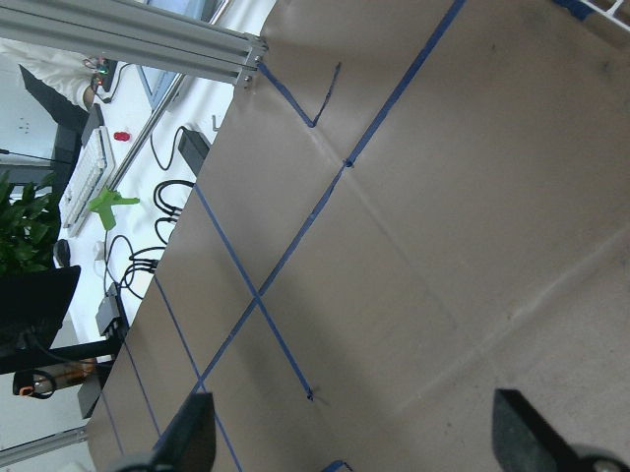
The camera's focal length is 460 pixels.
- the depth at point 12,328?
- ~105.9 centimetres
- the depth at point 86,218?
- ~139.8 centimetres
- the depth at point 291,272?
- ~60.1 centimetres
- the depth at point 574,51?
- ~34.8 centimetres
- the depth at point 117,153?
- ~117.1 centimetres
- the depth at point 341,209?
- ~53.0 centimetres
